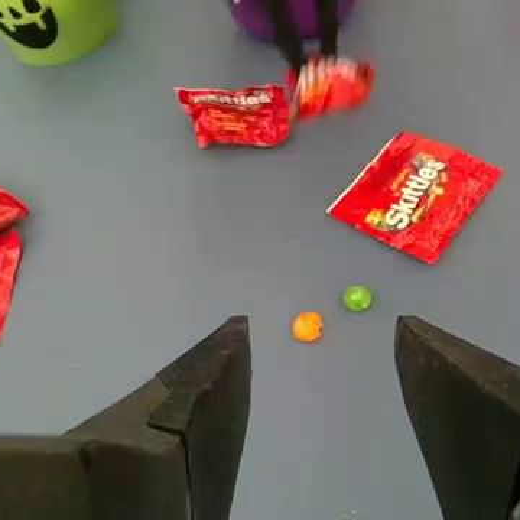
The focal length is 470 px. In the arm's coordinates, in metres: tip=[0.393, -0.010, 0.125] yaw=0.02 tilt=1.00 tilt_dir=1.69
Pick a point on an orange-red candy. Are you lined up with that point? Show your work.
Orange-red candy: pixel (308, 322)
Going straight down, the gripper lands at: (349, 474)
Error right in the picture ≈ -0.015 m
Error up in the picture ≈ 0.073 m
Picture right, in the arm's axes = (cos(yaw), sin(yaw)) = (cos(0.02), sin(0.02)) = (1.000, 0.020)
Picture up, in the arm's axes = (-sin(yaw), cos(yaw)) = (-0.020, 1.000)
Move = error right * picture right + error up * picture up = -0.015 * (1.000, 0.020) + 0.073 * (-0.020, 1.000) = (-0.016, 0.073) m
New position = tip + move = (0.393, -0.010) + (-0.016, 0.073) = (0.377, 0.063) m
Length of the move = sqrt((-0.016)^2 + 0.073^2) = 0.075 m
Lined up (within 0.02 m)? 0.075 >= 0.02, so no
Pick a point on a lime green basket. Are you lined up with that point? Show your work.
Lime green basket: pixel (54, 29)
Going straight down, the gripper lands at: (349, 474)
Error right in the picture ≈ -0.227 m
Error up in the picture ≈ 0.368 m
Picture right, in the arm's axes = (cos(yaw), sin(yaw)) = (cos(0.02), sin(0.02)) = (1.000, 0.020)
Picture up, in the arm's axes = (-sin(yaw), cos(yaw)) = (-0.020, 1.000)
Move = error right * picture right + error up * picture up = -0.227 * (1.000, 0.020) + 0.368 * (-0.020, 1.000) = (-0.234, 0.363) m
New position = tip + move = (0.393, -0.010) + (-0.234, 0.363) = (0.159, 0.353) m
Length of the move = sqrt((-0.234)^2 + 0.363^2) = 0.432 m
Lined up (within 0.02 m)? 0.432 >= 0.02, so no
